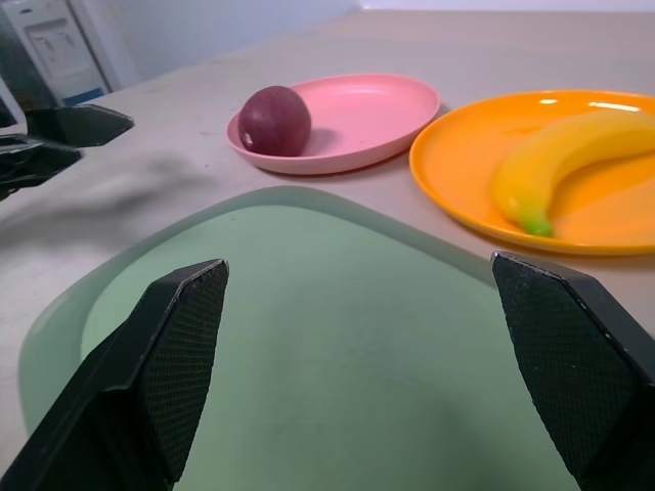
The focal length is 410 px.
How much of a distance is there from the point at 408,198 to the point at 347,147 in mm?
95

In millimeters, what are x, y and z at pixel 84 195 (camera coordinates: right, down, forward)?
(-224, -46, 377)

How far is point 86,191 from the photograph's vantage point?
383 millimetres

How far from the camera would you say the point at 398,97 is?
402 millimetres

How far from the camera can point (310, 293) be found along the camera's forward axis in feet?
0.718

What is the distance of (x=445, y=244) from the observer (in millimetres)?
232

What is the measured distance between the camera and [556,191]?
243 millimetres

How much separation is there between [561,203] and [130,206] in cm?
32.1

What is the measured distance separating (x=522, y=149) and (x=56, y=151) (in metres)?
0.303

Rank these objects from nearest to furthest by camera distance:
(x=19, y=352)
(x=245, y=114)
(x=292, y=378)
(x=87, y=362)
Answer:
(x=87, y=362) < (x=292, y=378) < (x=19, y=352) < (x=245, y=114)

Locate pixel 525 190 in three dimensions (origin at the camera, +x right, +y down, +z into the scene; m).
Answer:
(0.110, -0.030, 0.219)

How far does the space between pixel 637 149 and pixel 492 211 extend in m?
0.108

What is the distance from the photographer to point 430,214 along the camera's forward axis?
0.851 feet

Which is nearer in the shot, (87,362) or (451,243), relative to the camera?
(87,362)

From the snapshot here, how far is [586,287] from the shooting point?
72mm

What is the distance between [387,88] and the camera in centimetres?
41.8

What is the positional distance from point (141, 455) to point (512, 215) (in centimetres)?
21.5

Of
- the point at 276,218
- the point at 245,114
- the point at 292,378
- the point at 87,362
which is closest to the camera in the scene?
the point at 87,362

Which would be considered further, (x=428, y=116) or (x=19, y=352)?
(x=428, y=116)

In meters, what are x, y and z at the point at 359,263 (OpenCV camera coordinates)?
(0.021, 0.010, 0.230)

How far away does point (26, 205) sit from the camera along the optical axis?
1.267ft

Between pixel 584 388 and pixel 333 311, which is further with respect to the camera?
pixel 333 311
